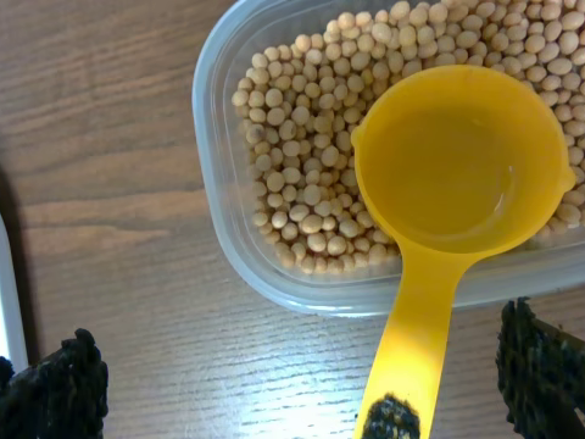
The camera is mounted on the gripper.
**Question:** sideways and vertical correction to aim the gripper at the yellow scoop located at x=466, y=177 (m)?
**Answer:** Right 0.066 metres / up 0.024 metres.

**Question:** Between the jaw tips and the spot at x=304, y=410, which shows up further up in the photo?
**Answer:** The jaw tips.

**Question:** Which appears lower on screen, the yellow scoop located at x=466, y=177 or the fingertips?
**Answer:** The fingertips.

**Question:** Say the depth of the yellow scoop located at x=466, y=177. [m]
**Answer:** 0.145 metres.

